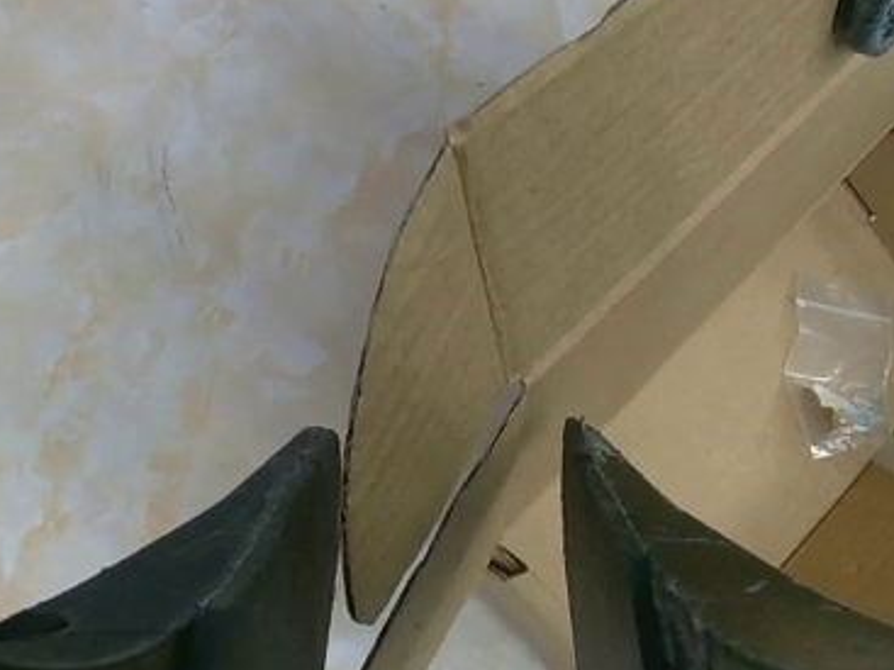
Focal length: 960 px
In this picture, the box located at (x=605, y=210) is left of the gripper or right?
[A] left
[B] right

B

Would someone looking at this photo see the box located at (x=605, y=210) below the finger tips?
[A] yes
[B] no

B

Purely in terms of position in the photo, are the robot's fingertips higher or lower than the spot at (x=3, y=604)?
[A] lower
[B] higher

B

